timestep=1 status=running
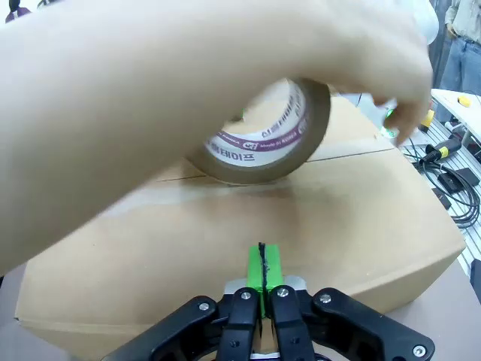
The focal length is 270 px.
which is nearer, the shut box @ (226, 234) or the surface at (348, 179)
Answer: The shut box @ (226, 234).
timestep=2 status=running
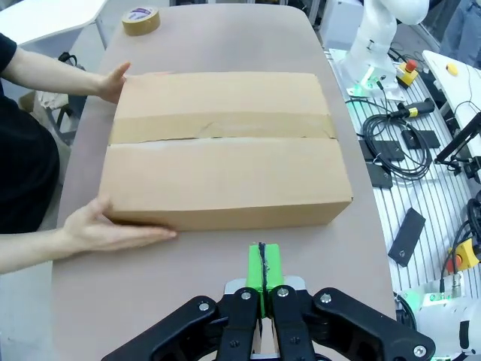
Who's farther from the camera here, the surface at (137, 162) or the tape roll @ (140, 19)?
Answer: The tape roll @ (140, 19).
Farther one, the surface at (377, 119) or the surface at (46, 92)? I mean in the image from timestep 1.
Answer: The surface at (377, 119).
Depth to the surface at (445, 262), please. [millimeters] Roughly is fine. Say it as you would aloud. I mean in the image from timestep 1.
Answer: One hundred sixty-nine millimetres.
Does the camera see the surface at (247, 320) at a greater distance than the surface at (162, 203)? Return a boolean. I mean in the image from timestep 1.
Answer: False
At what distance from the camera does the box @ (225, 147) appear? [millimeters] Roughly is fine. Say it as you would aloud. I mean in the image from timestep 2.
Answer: Three hundred eighty-four millimetres.
